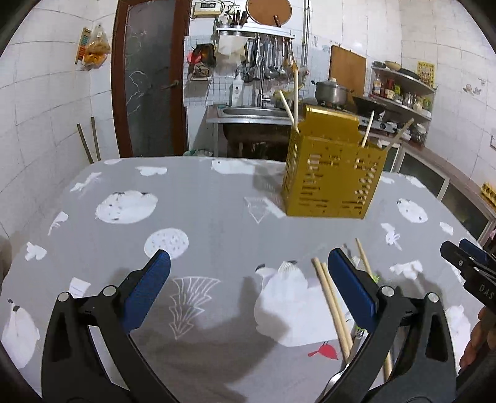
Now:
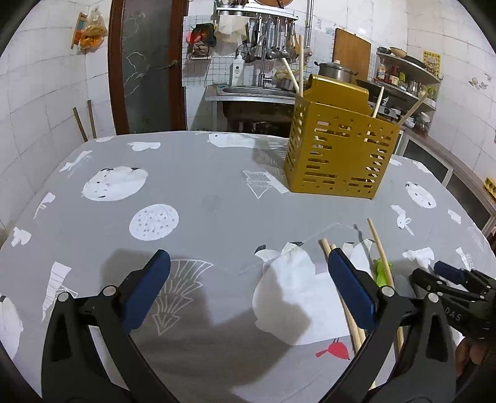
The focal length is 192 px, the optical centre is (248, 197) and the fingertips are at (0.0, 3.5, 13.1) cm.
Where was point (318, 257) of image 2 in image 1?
[310, 273]
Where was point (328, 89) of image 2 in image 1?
[320, 120]
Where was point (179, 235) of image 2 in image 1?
[189, 256]
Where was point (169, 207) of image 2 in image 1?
[179, 231]
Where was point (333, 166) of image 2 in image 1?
[325, 192]
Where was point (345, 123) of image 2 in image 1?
[335, 154]
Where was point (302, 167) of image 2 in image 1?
[296, 193]
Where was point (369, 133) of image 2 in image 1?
[358, 161]
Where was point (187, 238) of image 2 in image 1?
[196, 259]
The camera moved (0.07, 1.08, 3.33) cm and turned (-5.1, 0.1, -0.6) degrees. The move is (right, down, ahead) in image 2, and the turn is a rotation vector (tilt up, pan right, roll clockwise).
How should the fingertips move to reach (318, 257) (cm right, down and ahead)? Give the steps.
Same point in image 1: (310, 273)
Lens distortion: too large to triangulate
Estimated depth: about 18.3 cm
Right of the camera: about 7.3 cm
Down from the camera: about 6.2 cm
Offset = (right, down, depth) - fingertips = (7.3, 6.2, 18.3) - (0.0, 3.5, 13.1) = (7.3, 2.7, 5.2) cm
Would the fingertips close on that exact spot? no
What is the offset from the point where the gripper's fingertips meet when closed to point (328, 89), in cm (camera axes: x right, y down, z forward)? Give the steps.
Same point in image 1: (320, 120)
Lens distortion: too large to triangulate
Estimated depth: about 24.0 cm
Right of the camera: about 12.3 cm
Down from the camera: about -16.5 cm
Offset = (right, down, depth) - fingertips = (12.3, -16.5, 24.0) - (0.0, 3.5, 13.1) = (12.3, -20.0, 10.9) cm
Would the fingertips close on that exact spot? no
